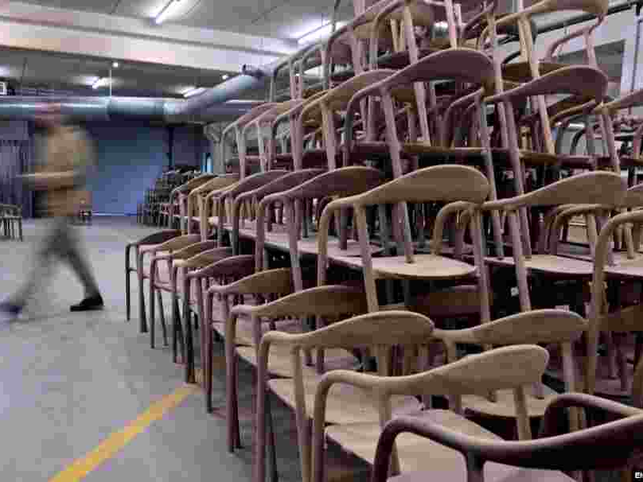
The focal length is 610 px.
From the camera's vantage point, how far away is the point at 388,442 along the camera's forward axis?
1.01m

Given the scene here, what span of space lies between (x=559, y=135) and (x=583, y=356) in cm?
124

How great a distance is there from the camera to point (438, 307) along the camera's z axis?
6.66 ft

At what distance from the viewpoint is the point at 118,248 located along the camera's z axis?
31.7ft

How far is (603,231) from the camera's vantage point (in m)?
1.63

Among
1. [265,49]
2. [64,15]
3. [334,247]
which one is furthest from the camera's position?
[265,49]

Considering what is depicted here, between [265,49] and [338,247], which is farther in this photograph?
[265,49]

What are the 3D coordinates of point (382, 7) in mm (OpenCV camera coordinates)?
(264, -1015, 2668)

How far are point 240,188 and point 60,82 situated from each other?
44.6ft

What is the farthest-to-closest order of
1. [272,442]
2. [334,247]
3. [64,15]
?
[64,15] > [334,247] > [272,442]

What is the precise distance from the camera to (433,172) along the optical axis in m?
1.73

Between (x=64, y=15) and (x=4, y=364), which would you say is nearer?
(x=4, y=364)

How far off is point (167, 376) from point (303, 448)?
2014mm

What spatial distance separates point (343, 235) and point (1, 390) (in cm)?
200

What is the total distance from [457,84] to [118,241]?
351 inches

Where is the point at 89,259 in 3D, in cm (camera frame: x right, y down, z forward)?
(-316, 25, 824)

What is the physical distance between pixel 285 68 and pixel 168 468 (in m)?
2.76

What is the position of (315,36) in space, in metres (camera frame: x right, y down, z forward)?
(-0.10, -3.46, 10.34)

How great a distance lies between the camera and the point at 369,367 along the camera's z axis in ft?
6.95

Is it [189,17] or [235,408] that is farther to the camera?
[189,17]

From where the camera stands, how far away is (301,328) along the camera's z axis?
2674 millimetres

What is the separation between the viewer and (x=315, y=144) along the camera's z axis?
390 cm

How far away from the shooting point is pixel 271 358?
2290mm
